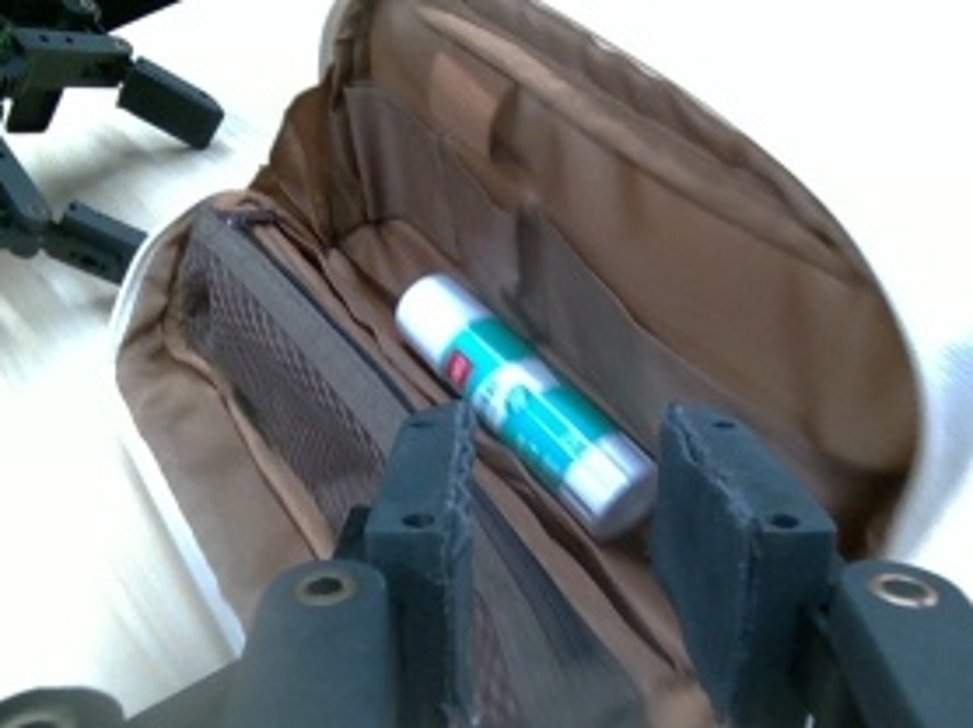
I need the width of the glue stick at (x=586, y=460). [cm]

Probably around 2.2 centimetres.

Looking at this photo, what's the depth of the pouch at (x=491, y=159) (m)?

0.191 metres, roughly.

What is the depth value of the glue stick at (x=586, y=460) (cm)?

Looks like 17.9 centimetres.

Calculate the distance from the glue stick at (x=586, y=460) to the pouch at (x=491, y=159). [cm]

Estimated: 7.9 centimetres.

